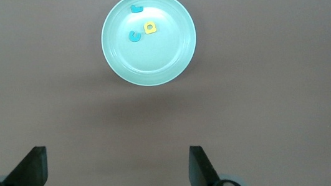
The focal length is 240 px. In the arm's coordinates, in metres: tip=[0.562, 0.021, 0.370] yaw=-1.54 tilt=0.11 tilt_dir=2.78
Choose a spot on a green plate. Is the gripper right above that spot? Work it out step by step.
Green plate: at (148, 64)
Spot straight below the gripper: (136, 56)
Error right in the image ≈ 0.026 m
Error up in the image ≈ -0.017 m
Image right, in the arm's axes = (cos(yaw), sin(yaw)) = (cos(-1.54), sin(-1.54)) = (0.031, -1.000)
Image up, in the arm's axes = (-sin(yaw), cos(yaw)) = (1.000, 0.031)
Move = error right · image right + error up · image up = 0.026 · (0.031, -1.000) + (-0.017) · (1.000, 0.031) = (-0.016, -0.027) m
Target = tip + move = (0.562, 0.021) + (-0.016, -0.027) = (0.546, -0.006) m
Distance to move = √((-0.016)² + (-0.027)²) = 0.031 m
Lined up (within 0.02 m)? 0.031 ≥ 0.02, so no
